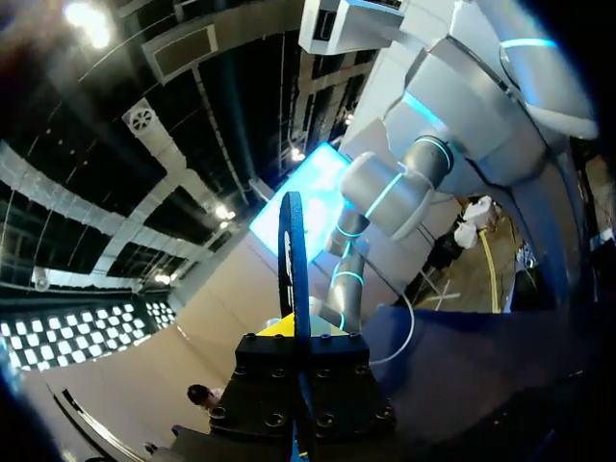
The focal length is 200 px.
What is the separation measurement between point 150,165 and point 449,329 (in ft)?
18.81

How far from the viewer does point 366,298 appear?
213.7cm

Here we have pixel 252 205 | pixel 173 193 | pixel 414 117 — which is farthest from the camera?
pixel 252 205

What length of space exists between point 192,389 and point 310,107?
793.0cm

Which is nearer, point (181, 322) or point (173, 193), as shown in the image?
point (181, 322)

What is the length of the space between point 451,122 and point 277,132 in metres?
7.11

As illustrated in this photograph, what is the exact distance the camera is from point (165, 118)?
3.31m

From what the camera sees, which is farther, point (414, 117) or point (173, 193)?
point (173, 193)

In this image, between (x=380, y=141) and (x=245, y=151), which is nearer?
(x=380, y=141)

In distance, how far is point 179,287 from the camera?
26.080 feet

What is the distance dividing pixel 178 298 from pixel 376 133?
9819 millimetres

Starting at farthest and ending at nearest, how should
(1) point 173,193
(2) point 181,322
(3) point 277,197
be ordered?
(1) point 173,193 > (2) point 181,322 > (3) point 277,197

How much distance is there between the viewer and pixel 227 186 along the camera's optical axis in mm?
6793

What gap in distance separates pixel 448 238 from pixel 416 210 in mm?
2193

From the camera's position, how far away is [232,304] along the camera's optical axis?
7.164 feet

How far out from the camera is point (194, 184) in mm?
5398

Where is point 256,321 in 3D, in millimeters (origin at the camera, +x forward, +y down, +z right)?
(2139, 985, -568)

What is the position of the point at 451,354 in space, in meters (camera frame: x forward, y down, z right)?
(0.382, 0.328, 0.403)

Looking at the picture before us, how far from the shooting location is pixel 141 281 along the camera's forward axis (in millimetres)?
6222

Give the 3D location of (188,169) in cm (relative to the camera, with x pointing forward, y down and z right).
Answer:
(482.0, -185.4, -331.3)

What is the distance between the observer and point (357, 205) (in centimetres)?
38.6

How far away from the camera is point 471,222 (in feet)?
5.75

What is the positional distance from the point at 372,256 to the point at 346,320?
188.8 cm
